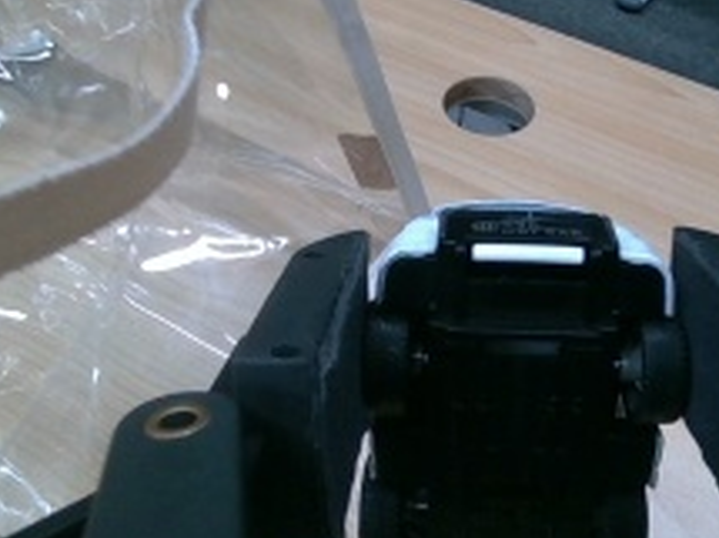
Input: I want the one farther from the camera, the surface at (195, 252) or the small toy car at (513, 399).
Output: The surface at (195, 252)
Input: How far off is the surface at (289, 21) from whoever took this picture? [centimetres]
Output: Roughly 43.0cm
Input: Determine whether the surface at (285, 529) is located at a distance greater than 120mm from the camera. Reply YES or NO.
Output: NO
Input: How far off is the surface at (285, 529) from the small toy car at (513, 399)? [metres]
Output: Roughly 0.033m
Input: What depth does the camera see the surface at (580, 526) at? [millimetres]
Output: Roughly 96mm
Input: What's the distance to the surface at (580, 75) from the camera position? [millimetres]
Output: Roughly 400mm
